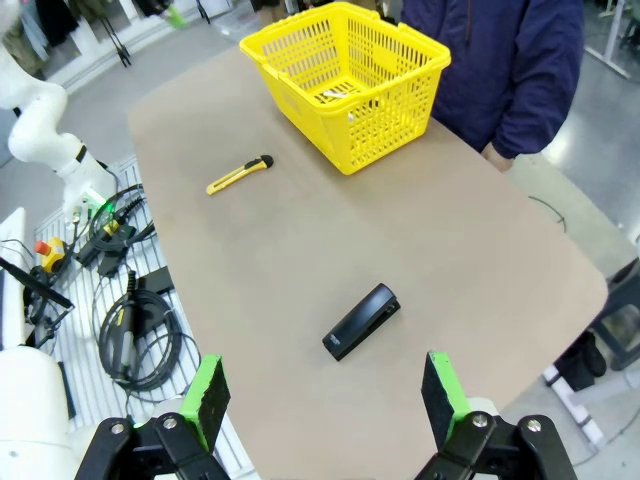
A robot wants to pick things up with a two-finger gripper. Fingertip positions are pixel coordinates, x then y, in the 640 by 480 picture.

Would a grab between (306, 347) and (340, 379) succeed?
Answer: No

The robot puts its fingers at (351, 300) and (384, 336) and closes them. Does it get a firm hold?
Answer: Yes

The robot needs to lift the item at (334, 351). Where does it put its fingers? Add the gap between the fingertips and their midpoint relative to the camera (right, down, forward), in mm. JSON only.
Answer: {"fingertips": [[332, 322], [391, 323]], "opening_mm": 81, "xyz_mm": [56, 101, 482]}

